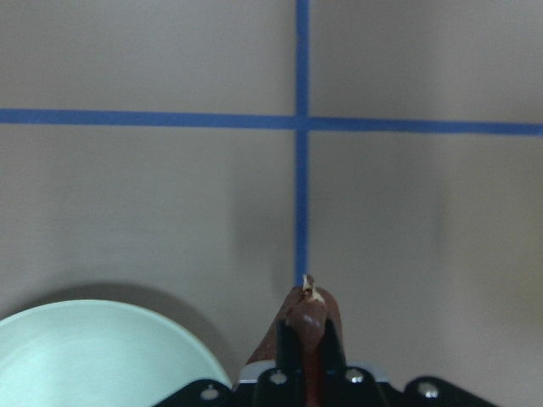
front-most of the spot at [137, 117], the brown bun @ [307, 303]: brown bun @ [307, 303]
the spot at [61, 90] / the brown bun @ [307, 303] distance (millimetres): 221
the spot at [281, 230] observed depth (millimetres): 282
